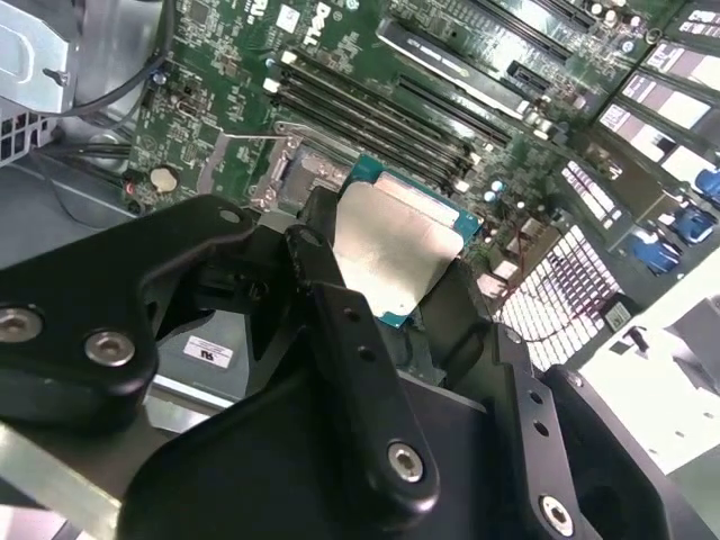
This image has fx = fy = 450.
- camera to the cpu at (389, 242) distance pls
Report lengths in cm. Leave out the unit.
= 14.1
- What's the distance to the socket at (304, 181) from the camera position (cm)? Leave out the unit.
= 34.1
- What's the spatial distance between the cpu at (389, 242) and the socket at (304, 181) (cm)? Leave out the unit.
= 21.5
